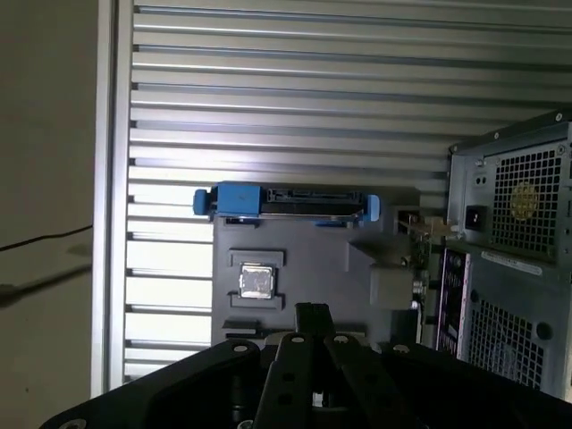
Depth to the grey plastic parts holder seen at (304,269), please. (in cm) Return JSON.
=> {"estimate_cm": 37.1}
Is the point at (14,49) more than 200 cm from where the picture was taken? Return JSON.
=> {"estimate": false}
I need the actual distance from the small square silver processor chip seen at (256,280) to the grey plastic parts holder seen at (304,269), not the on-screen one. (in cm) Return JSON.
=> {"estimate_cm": 5.1}
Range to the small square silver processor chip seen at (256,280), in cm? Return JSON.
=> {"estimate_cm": 36.0}
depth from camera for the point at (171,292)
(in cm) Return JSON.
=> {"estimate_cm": 38.0}
